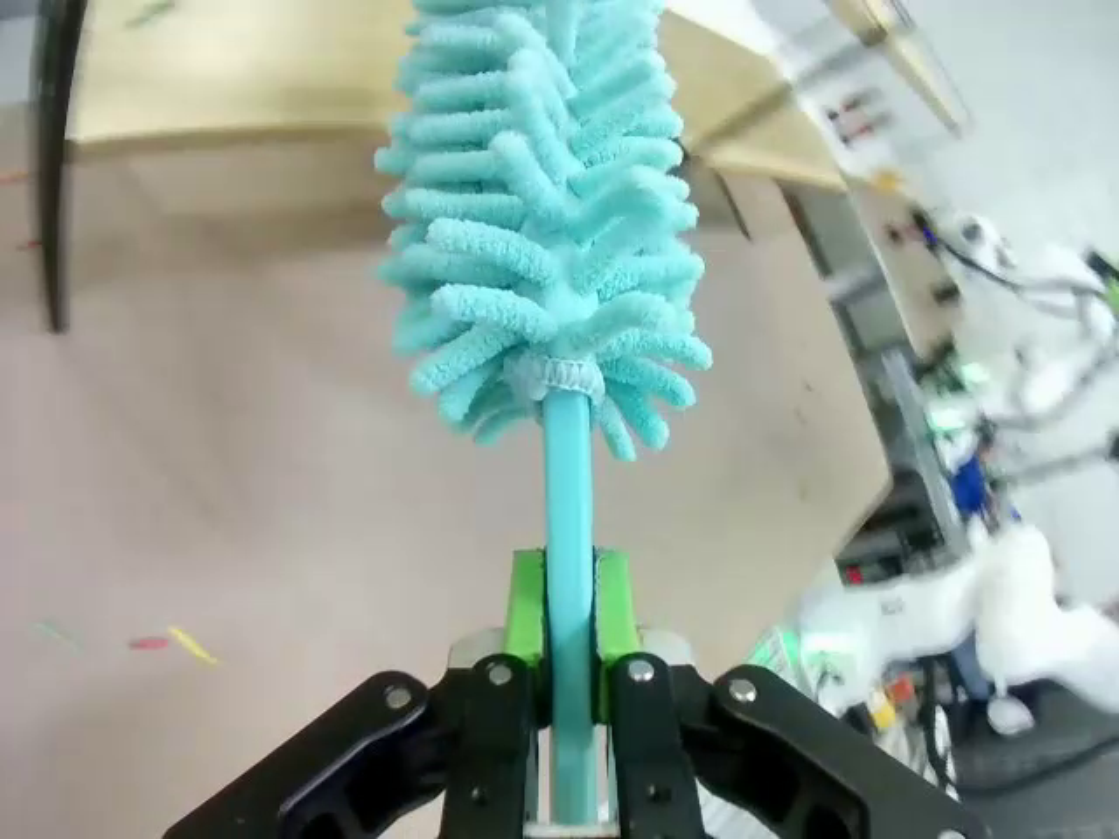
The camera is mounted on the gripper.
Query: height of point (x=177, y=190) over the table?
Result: 0.000 m
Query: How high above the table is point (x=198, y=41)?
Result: 0.161 m
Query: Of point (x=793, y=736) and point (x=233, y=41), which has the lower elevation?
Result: Point (x=233, y=41)
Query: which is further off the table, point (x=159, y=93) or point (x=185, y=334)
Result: Point (x=159, y=93)
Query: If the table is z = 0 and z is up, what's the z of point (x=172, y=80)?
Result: 0.161 m
